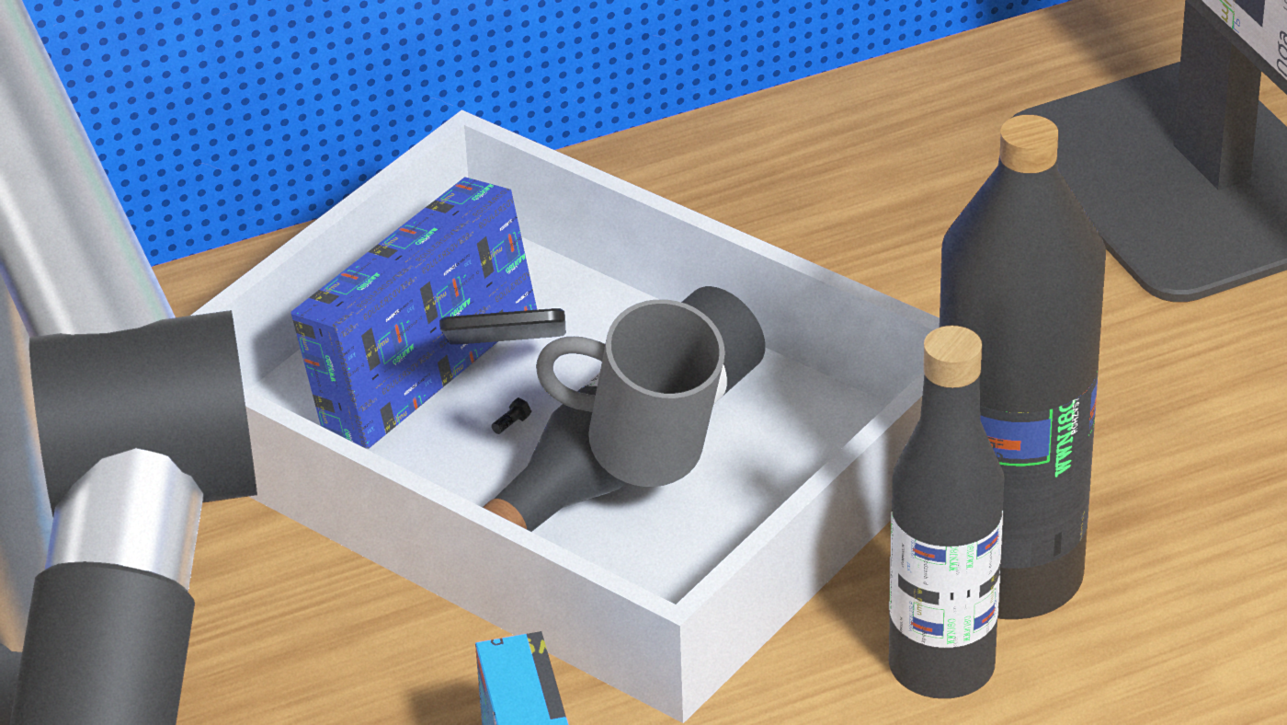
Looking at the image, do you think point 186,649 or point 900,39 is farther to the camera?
point 900,39

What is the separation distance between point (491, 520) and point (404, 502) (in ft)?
0.202

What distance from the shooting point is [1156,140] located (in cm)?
235.6

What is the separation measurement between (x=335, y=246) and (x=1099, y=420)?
1.586 ft

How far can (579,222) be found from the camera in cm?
226.2

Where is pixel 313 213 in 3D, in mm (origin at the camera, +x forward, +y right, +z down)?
(2466, -229, -103)

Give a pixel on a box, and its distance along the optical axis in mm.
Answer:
(400, 306), 2133 mm

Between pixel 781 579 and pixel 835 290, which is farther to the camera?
pixel 835 290

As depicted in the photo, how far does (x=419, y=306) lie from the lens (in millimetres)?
2148

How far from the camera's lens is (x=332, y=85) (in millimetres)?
2408

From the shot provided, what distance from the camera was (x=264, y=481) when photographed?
2106 mm

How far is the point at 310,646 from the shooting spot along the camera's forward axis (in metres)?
2.026

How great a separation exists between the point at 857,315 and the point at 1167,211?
0.268 m

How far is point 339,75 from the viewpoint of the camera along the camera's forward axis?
7.893 feet

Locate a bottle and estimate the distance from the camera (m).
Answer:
[946, 531], 1.898 m

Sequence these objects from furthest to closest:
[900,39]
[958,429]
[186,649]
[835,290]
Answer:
1. [900,39]
2. [835,290]
3. [958,429]
4. [186,649]

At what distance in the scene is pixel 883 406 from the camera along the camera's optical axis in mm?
2168

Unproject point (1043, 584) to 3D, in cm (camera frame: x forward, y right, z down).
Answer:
(201.2, 22.6, 12.6)

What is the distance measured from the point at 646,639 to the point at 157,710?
629mm
